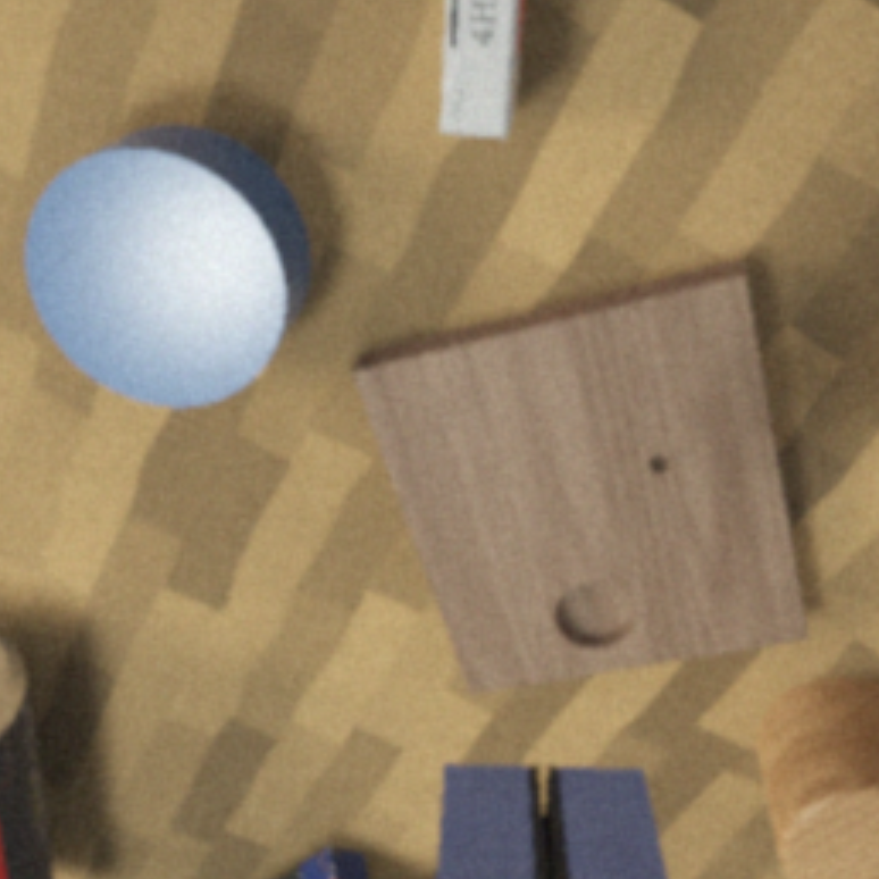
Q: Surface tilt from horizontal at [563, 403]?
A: 0 degrees
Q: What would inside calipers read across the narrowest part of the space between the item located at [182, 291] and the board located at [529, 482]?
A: 0.017 meters
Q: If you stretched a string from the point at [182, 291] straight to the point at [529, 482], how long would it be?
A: 0.092 meters
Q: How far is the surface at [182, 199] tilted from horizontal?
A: 0 degrees
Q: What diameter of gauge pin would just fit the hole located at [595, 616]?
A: 0.021 meters
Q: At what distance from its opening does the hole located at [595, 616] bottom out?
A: 0.006 meters
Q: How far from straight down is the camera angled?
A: 28 degrees
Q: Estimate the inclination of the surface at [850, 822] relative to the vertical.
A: 90 degrees
